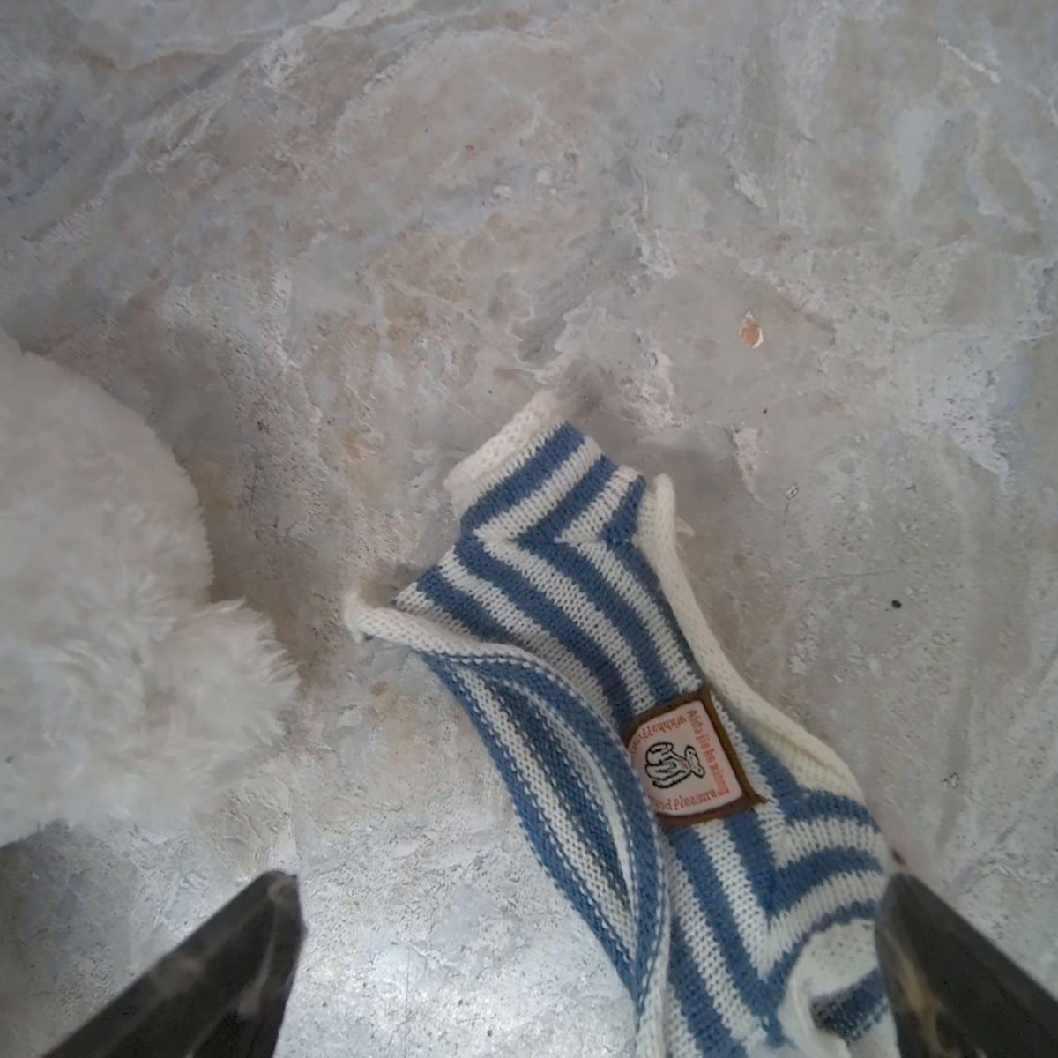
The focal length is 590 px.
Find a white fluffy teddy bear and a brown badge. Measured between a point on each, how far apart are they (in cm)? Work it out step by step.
White fluffy teddy bear: at (9, 674), depth ≈ 13.1 cm
Brown badge: at (696, 787), depth ≈ 17.2 cm
Difference in the image plane ≈ 16.4 cm
Depth difference = 17.2 - 13.1 = 4.1 cm
Straight-line distance = sqrt(difference in the image plane^2 + depth difference^2) = sqrt(16.4^2 + 4.1^2) = 16.9 cm
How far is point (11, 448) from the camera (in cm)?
14.1
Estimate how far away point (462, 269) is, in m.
0.214
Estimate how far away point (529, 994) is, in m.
0.181
